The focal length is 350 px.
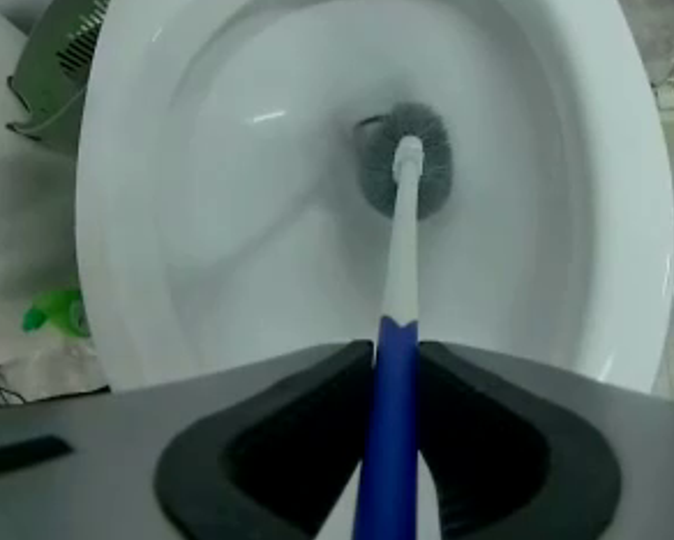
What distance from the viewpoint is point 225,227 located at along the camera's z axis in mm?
302

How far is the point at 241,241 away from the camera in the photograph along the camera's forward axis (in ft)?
1.020

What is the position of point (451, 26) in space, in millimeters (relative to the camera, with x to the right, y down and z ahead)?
(97, -214, 248)

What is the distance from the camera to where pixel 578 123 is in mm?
134

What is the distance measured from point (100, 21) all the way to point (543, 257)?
2.727 feet

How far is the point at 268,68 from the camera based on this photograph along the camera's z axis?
307 millimetres

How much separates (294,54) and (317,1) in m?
0.061

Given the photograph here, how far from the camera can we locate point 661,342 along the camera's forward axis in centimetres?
11.6

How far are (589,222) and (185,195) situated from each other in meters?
0.276

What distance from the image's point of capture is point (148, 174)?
23.3 centimetres

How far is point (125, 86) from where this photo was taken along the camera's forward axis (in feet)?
0.707

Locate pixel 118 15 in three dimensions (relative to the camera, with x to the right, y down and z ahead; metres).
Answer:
(-0.196, -0.198, 0.227)

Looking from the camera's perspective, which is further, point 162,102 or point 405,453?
point 162,102

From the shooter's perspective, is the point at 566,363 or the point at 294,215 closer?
the point at 566,363

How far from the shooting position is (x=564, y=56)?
0.430 ft

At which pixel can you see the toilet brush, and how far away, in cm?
[398,291], 13.9 cm

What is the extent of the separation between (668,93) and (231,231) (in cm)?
59.2

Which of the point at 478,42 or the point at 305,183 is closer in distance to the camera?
the point at 478,42
